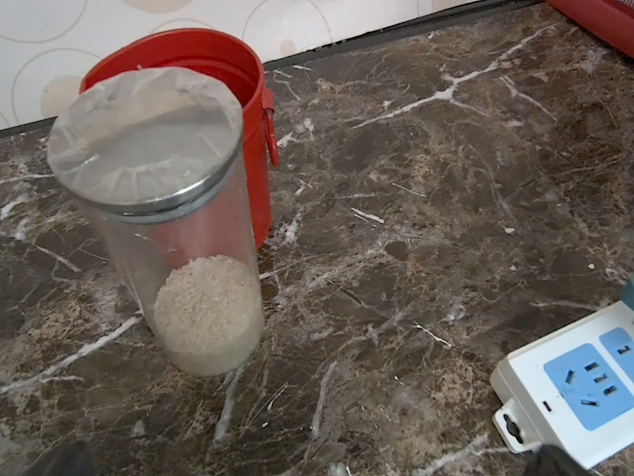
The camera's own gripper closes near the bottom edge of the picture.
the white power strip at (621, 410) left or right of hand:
right
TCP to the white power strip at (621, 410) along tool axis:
9.6 centimeters
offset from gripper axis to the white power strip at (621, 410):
15.9 centimeters right and 9.5 centimeters down
